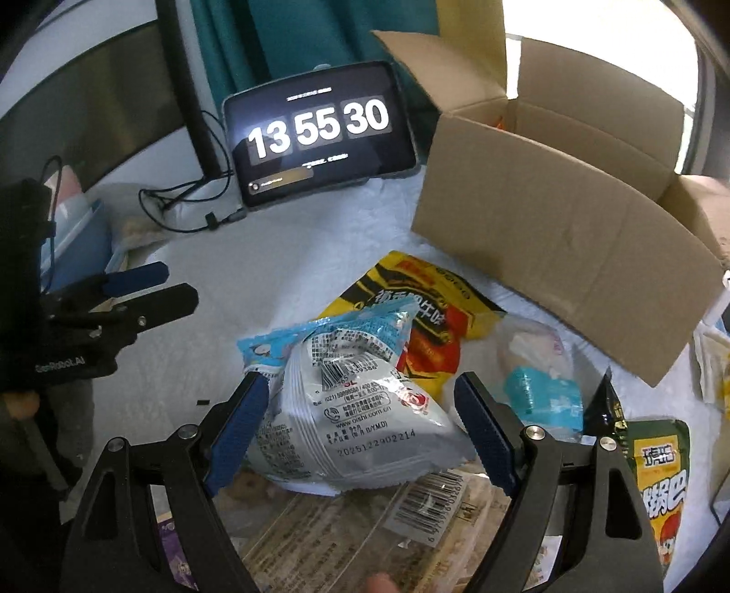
> Does the white textured tabletop at column 320, row 256 appear closer to the camera than the open brown cardboard box at column 561, row 256 in this picture? Return JSON.
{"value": false}
> Now find how far the tablet clock at column 320, row 132 is from the puffy blue-and-white foil snack bag at column 351, row 402. Measure in millimetres. Return JSON.
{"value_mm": 345}
> how far behind the surface at column 489, row 224, depth-wise, is the tablet clock at column 320, row 132 (millimetres)? Return JSON.
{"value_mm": 140}
> The surface at column 362, row 405: more than 70 mm from the lens or not? Return JSON.
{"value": true}
> Of the surface at column 585, row 259 and the puffy blue-and-white foil snack bag at column 351, row 402, which has the smaller depth? Return JSON.
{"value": "puffy blue-and-white foil snack bag at column 351, row 402"}
